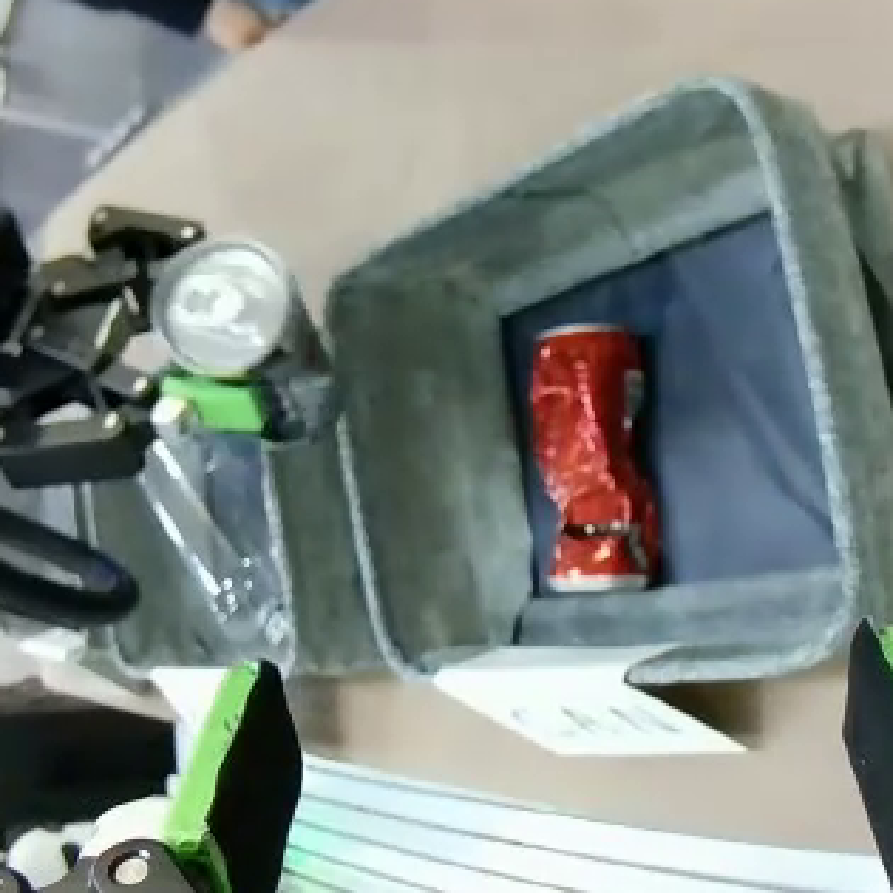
Prompt: How long would the red can located at 591,455 be if I held it up to a ruler?
a) 126 mm b) 79 mm
Response: a)

Prompt: Would the red can located at 591,455 go between two walls 73 mm apart?
a) Yes b) No
Response: a)

Prompt: Which is farther out, the red can located at 591,455 or the dark can located at 228,307?
a) the dark can b) the red can
Response: b)

Prompt: Compute the norm of the vector from the red can located at 591,455 to the basket located at 452,469.
a) 78 mm b) 120 mm
Response: b)

Prompt: Let me know the depth of the basket.
a) 583 mm b) 271 mm c) 1252 mm
Response: a)

